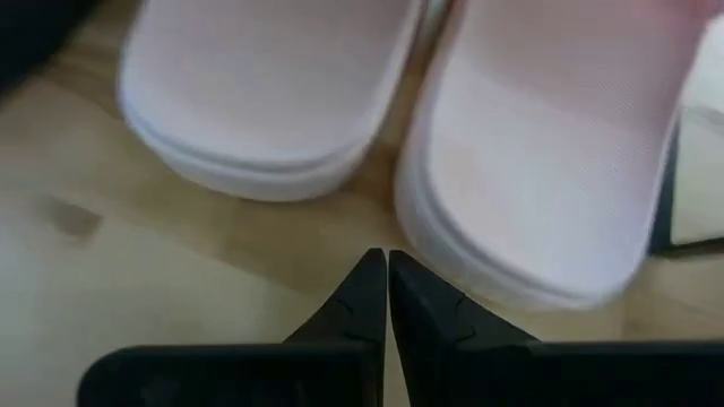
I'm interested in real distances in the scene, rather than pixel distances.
Could you work out the distance between point x=671, y=77 and point x=22, y=372?

The estimated distance from point x=22, y=372 to point x=671, y=77 is 218 mm.

Tell me how far into the scene point x=146, y=46 sits, measured from the camera.

The depth of point x=146, y=46 is 98 mm.

What's the distance from my viewpoint to point x=432, y=386?

The camera is separated from point x=432, y=386 by 65 mm.

Would point x=477, y=83 be more than 200 mm from the camera in this shot? (Y/N)

N.

Could you estimate how far point x=22, y=372 is from the camera?

Point x=22, y=372 lies at roughly 102 mm from the camera.

Give the depth of point x=471, y=182 relative to the camera.

In camera coordinates, point x=471, y=182 has a depth of 104 mm.

how far between point x=477, y=83 and point x=471, y=182

Point x=471, y=182 lies at a distance from point x=477, y=83 of about 32 mm.

